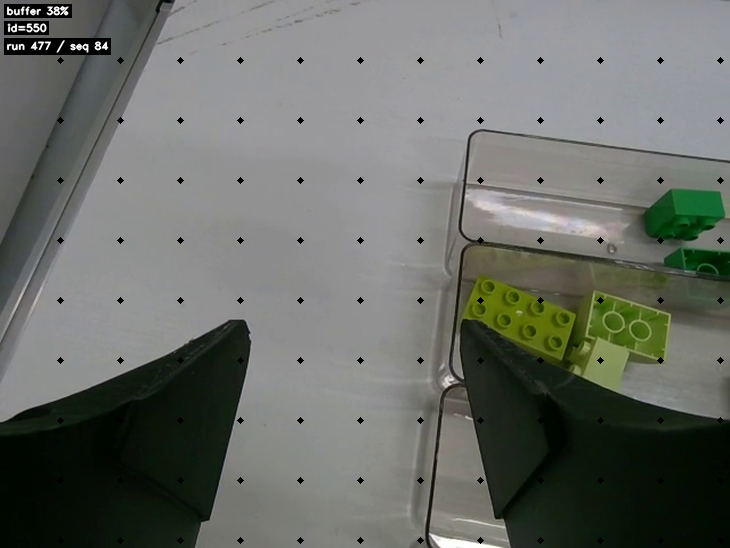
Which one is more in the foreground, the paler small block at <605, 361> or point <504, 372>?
point <504, 372>

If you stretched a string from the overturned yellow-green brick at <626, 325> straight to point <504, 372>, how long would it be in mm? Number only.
208

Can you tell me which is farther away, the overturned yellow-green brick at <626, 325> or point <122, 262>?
point <122, 262>

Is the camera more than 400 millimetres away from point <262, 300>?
No.

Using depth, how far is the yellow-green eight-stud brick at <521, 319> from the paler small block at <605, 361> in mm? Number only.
50

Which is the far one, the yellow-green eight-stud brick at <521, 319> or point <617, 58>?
point <617, 58>

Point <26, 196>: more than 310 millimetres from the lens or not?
Yes.

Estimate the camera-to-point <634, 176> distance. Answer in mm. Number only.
297

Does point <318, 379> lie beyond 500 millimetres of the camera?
No.

